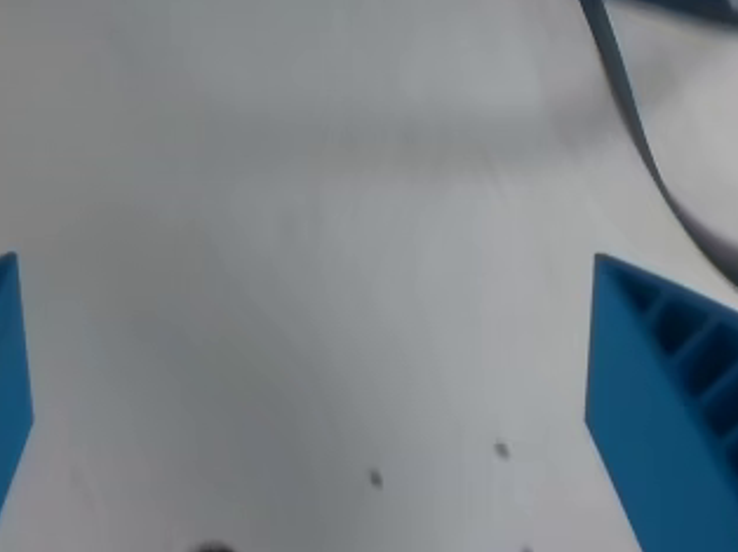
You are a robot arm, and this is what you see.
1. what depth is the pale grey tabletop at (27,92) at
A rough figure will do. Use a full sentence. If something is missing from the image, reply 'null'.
The z-distance from the camera to the pale grey tabletop at (27,92) is 348 mm.
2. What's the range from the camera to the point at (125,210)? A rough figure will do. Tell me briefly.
The point at (125,210) sits 361 mm from the camera.
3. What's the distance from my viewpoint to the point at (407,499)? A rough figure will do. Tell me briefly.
The point at (407,499) is at a depth of 400 mm.
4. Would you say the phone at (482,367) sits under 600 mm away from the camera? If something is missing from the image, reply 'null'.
null
